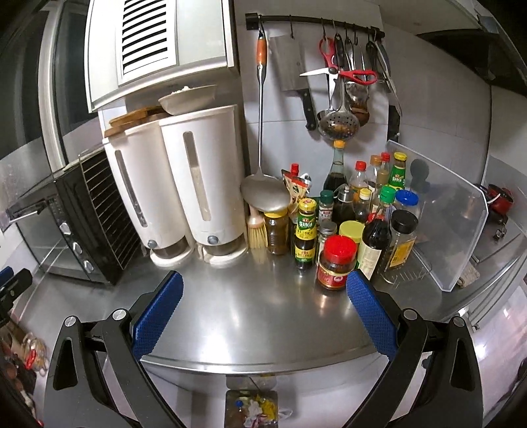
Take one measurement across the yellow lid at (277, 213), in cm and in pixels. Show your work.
Actual span ~ 5.4 cm
Edge pixels: (266, 216), (287, 211)
Apparent span = sqrt((287 - 266)**2 + (216 - 211)**2) = 22 px
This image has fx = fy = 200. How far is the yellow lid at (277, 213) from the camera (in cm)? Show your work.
Distance from the camera = focal length * actual span / apparent span = 200 * 5.4 / 22 = 49.1 cm
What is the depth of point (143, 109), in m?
0.374
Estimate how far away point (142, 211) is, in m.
0.432
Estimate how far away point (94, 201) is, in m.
0.387
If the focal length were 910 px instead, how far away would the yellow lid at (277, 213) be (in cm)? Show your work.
Distance from the camera = focal length * actual span / apparent span = 910 * 5.4 / 22 = 223.4 cm
